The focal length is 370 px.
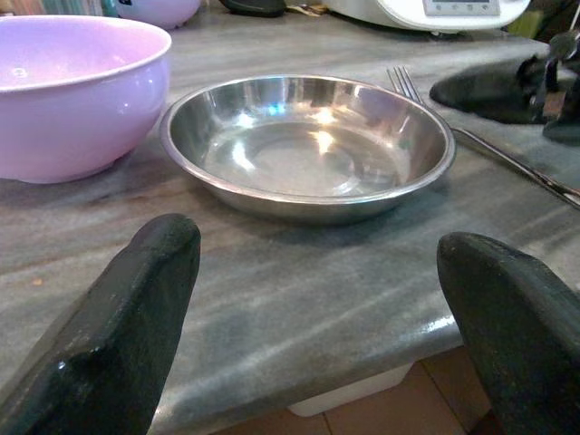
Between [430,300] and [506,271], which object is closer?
[506,271]

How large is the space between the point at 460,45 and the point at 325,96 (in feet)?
1.015

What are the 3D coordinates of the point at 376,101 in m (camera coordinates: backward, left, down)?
(-0.242, -0.055, -0.077)

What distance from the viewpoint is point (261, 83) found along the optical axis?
0.247 m

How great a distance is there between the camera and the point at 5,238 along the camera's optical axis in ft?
0.531

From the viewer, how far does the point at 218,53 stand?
0.410 meters

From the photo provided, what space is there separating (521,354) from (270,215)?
0.375ft

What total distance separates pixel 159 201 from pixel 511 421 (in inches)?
6.54

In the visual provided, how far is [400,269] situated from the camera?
156 millimetres

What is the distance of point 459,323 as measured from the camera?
9.1 cm

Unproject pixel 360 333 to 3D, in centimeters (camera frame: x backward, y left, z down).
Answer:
(-13.1, -2.4, 4.1)

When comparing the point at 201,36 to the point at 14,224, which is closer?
the point at 14,224

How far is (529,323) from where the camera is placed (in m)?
0.065

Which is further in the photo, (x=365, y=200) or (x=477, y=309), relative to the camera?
(x=365, y=200)

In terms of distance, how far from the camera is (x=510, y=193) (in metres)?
0.202

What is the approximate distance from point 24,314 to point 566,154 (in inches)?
11.82

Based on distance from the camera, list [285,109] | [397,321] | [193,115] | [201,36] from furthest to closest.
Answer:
[201,36], [285,109], [193,115], [397,321]

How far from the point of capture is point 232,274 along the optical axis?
0.150 metres

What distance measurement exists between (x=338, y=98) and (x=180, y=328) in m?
0.203

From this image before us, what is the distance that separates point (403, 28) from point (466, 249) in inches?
20.69

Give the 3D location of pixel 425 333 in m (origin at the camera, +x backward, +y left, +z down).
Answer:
(-0.132, -0.047, 0.042)

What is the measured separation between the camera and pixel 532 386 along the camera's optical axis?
0.064 m

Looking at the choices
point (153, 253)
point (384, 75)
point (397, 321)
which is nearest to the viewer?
point (153, 253)
